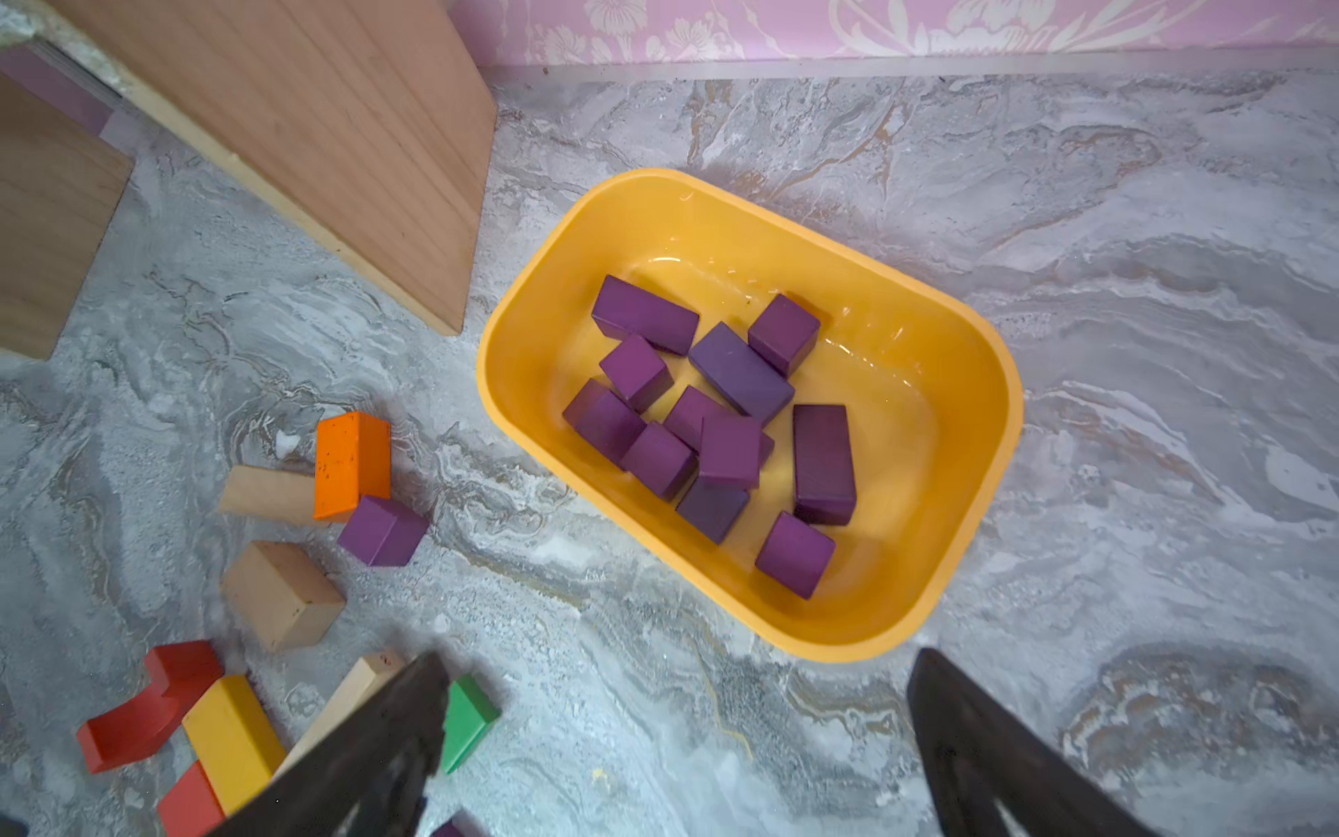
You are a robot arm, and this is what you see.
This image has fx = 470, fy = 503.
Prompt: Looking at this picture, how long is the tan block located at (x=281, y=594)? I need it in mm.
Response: Around 67 mm long.

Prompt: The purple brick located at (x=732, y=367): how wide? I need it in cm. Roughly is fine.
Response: Looks like 3 cm.

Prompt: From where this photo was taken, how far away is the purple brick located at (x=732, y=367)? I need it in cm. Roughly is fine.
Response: It's about 28 cm away.

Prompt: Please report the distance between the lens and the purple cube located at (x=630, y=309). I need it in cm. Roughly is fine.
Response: Roughly 29 cm from the viewpoint.

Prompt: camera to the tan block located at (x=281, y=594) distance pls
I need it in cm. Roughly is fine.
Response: 27 cm.

